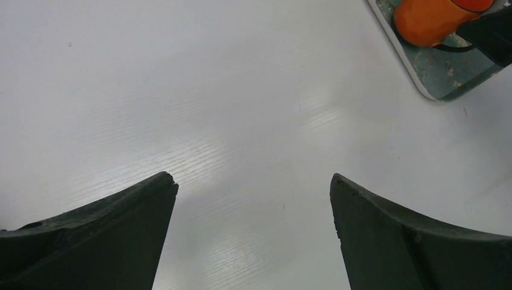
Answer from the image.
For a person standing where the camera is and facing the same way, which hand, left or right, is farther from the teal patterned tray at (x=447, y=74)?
Left
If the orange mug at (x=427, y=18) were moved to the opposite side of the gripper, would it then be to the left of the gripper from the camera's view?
Yes
